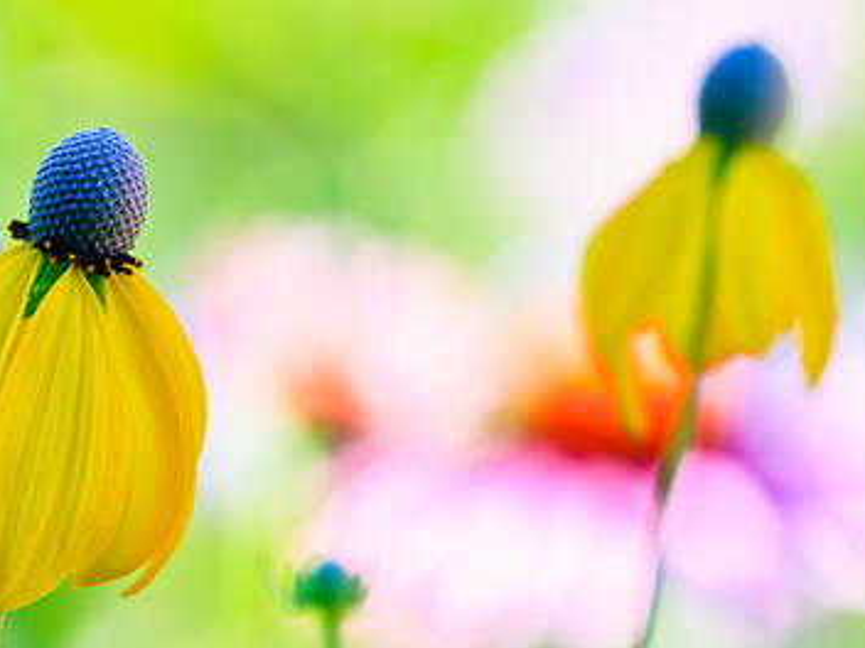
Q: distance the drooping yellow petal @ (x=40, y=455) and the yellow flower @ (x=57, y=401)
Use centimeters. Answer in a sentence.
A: Between the drooping yellow petal @ (x=40, y=455) and the yellow flower @ (x=57, y=401), the distance is 0.8cm.
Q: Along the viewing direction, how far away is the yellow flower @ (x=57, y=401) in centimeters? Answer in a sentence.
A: Seen from the camera, the yellow flower @ (x=57, y=401) lies at a depth of 32.9cm.
